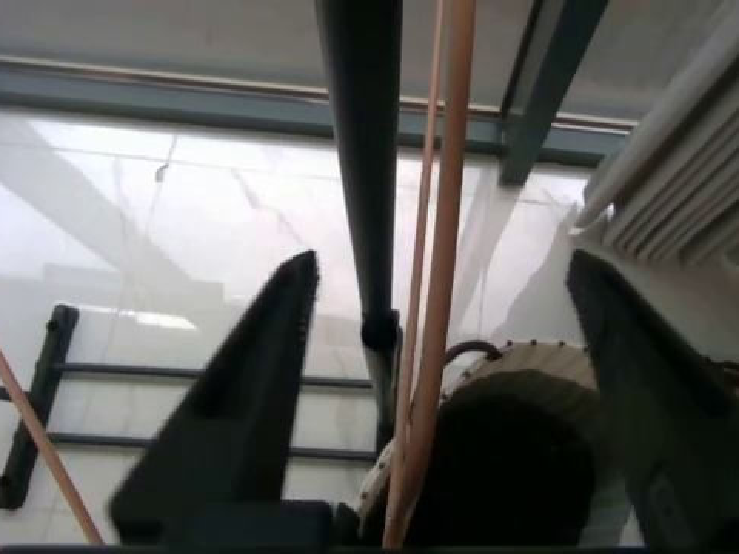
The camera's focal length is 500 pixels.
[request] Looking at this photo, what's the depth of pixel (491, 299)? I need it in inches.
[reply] 45.3 inches.
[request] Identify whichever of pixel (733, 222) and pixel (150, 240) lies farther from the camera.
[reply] Pixel (150, 240).
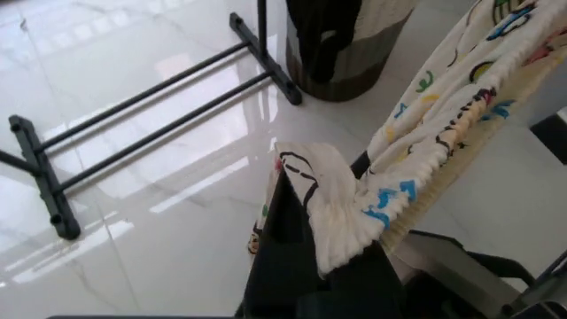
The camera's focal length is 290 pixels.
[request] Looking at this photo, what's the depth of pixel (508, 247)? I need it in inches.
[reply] 30.7 inches.
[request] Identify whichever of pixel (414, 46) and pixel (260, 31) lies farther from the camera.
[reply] Pixel (414, 46).
